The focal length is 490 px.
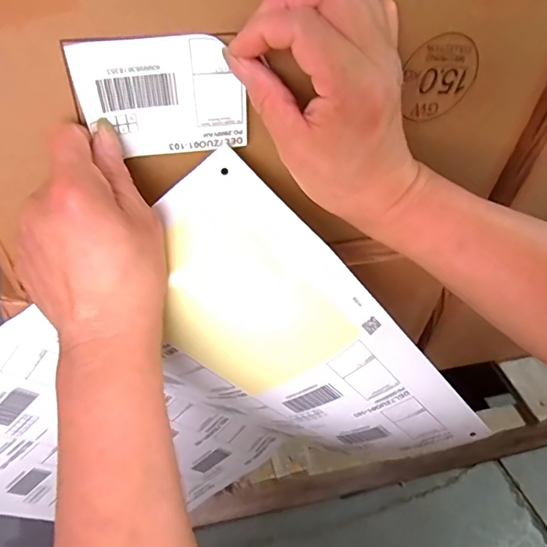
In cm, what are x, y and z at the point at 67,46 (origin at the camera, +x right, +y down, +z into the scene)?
(-10.6, -11.7, 25.3)

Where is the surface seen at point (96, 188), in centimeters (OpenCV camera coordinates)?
(-8.9, -4.3, 24.7)

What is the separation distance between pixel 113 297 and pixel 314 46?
0.517ft

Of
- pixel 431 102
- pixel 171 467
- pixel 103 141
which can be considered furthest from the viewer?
pixel 431 102

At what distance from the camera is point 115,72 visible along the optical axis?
10.62 inches

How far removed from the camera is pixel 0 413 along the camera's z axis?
0.381 meters

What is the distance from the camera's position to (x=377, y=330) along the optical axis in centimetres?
32.7

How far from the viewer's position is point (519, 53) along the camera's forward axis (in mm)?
337

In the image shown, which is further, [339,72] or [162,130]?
[162,130]

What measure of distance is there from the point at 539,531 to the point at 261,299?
58.9 cm

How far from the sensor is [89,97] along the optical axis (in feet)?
0.897

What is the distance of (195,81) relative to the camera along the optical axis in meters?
0.284

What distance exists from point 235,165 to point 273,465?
39.1 centimetres

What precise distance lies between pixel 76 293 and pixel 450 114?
0.932 feet

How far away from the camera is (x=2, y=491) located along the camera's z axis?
1.473 ft

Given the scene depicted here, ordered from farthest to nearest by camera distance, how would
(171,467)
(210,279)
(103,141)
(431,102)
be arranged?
1. (431,102)
2. (210,279)
3. (103,141)
4. (171,467)

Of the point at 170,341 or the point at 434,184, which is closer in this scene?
the point at 434,184

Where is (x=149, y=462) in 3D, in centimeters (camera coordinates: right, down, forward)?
(-5.6, 8.5, 22.1)

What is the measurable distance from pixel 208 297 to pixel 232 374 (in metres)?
0.064

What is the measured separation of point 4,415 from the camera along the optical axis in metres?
0.384

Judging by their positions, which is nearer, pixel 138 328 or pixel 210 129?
pixel 138 328

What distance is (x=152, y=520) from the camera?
0.698 feet
